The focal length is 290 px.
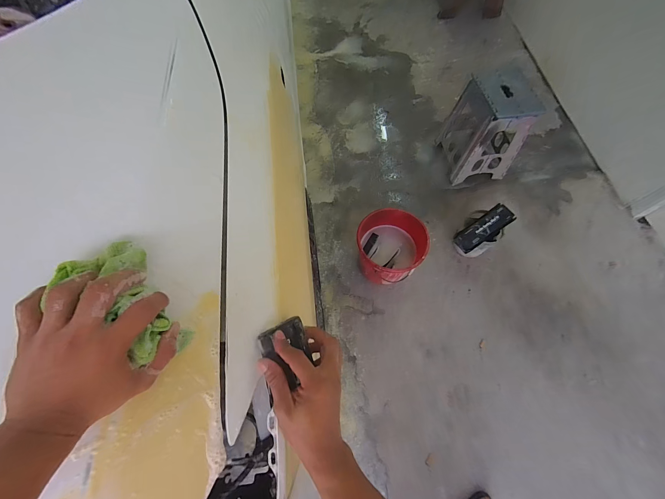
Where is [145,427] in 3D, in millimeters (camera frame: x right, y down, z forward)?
(-191, 182, 293)

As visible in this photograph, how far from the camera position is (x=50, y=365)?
0.767ft

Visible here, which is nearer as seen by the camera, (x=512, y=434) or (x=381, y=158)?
(x=512, y=434)

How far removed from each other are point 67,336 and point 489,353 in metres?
1.295

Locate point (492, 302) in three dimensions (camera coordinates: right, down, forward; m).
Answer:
(0.704, 0.232, 1.252)

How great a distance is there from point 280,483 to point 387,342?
835 mm

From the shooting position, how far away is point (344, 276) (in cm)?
127.0

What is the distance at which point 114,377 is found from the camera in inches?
9.80

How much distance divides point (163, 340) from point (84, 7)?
421 mm

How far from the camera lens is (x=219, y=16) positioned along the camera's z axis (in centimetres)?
47.7

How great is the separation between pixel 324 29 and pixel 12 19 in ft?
7.499

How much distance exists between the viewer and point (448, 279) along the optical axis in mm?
1278

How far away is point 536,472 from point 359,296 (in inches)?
34.44

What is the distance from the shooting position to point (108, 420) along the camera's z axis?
277mm

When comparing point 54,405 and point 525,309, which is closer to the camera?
point 54,405

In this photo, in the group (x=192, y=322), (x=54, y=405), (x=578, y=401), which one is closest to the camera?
(x=54, y=405)

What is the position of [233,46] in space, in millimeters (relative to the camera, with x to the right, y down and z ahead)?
(-175, -361, 507)

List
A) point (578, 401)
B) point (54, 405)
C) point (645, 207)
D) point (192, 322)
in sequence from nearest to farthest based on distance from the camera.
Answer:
point (54, 405), point (192, 322), point (578, 401), point (645, 207)

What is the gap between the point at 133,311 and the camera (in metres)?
0.260

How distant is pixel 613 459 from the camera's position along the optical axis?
1014mm

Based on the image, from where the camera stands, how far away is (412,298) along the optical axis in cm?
122.8

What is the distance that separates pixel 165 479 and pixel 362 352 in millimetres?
905

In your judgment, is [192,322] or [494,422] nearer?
[192,322]
